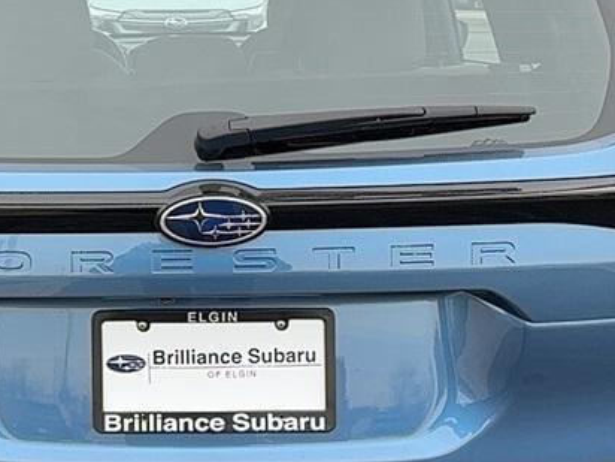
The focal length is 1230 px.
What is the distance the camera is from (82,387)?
1811 millimetres

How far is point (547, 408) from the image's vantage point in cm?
190

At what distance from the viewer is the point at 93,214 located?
5.86 feet

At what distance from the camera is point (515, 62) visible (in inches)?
82.4

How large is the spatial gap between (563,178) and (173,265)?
1.94 feet

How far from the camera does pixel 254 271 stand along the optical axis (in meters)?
1.81

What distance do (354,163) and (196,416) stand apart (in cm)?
45

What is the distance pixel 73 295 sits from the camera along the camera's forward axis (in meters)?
1.79

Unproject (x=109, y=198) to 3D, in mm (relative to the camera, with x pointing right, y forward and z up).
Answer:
(-289, 1788, 48)

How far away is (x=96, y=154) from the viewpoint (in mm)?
1850

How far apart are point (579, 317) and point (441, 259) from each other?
23 centimetres

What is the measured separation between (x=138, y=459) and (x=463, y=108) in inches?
28.8

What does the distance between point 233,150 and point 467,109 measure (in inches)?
14.6

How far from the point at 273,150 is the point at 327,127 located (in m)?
0.09

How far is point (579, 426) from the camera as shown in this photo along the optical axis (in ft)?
6.29

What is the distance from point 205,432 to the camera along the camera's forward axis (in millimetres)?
1847

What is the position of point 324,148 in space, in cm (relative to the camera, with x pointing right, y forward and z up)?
(2, 189, 12)

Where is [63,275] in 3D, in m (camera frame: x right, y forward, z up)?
(-0.36, 1.78, -0.07)
